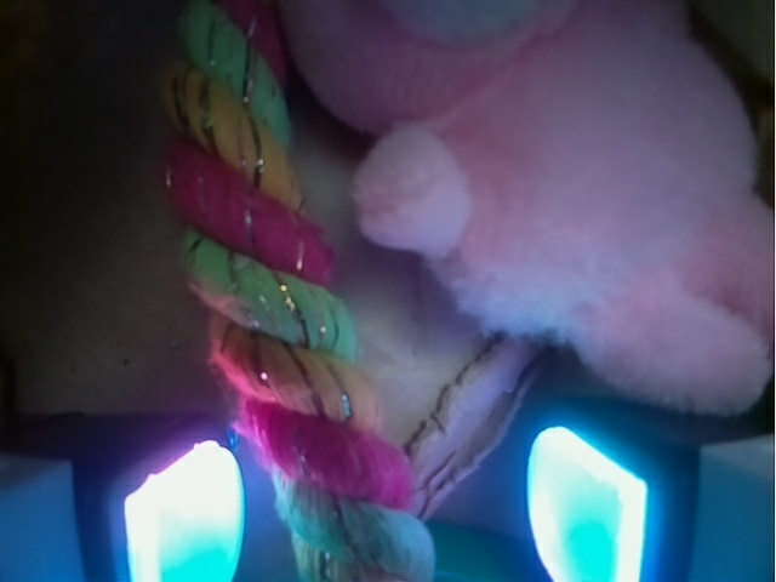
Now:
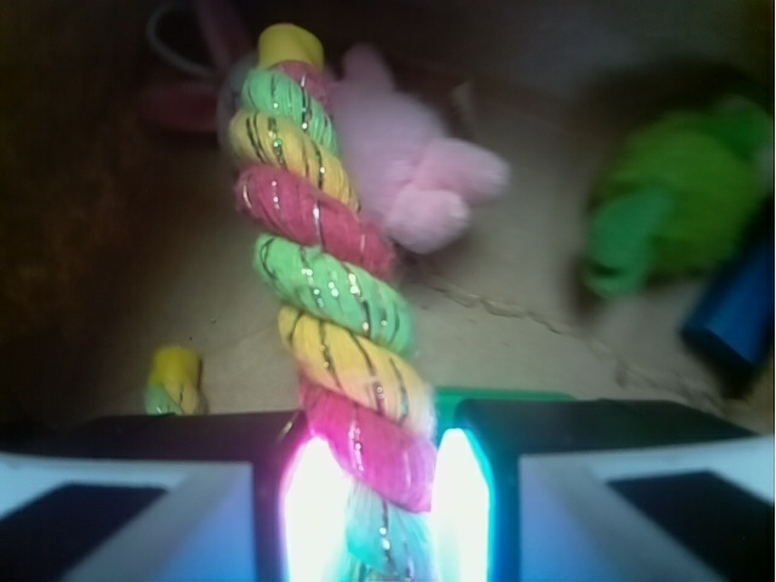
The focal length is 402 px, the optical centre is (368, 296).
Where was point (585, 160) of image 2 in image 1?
out of view
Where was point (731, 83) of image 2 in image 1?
out of view
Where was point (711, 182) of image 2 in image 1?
out of view
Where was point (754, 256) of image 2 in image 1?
out of view
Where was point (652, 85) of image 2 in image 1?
out of view
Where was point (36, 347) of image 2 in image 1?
out of view
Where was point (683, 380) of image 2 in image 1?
out of view
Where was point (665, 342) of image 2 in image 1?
out of view
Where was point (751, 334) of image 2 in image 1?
out of view
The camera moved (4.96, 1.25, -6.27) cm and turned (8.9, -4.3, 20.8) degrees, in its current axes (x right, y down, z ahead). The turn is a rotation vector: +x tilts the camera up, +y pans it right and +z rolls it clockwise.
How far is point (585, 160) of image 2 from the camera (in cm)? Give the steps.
In image 1: out of view, so can't triangulate
Depth ≈ 13.2 cm
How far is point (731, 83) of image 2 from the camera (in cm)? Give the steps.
In image 1: out of view, so can't triangulate
Depth ≈ 10.5 cm
